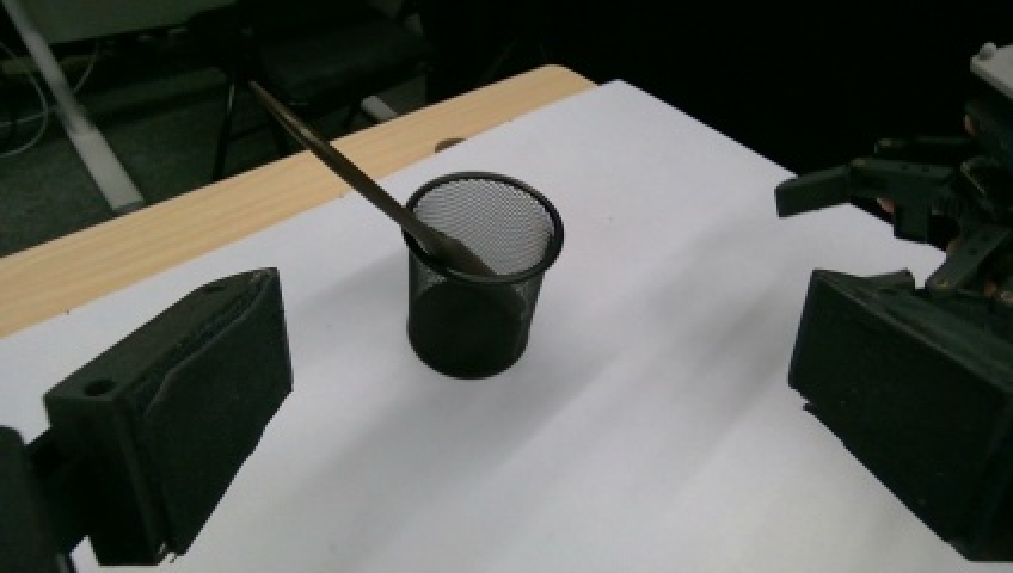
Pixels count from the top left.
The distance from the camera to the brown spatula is 24.8 centimetres.
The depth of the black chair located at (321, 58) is 100.3 centimetres.
